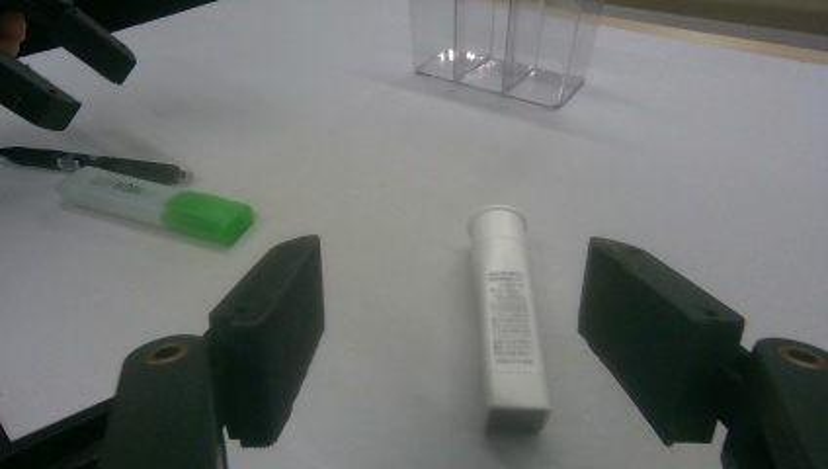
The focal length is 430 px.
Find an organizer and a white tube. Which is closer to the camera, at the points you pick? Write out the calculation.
Organizer: at (508, 49), depth ~ 28.9 cm
White tube: at (508, 313), depth ~ 15.2 cm
Comparison: 15.2 < 28.9
Closer to the camera: white tube
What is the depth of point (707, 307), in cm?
7.0
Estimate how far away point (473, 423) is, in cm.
14.7
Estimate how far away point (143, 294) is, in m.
0.20
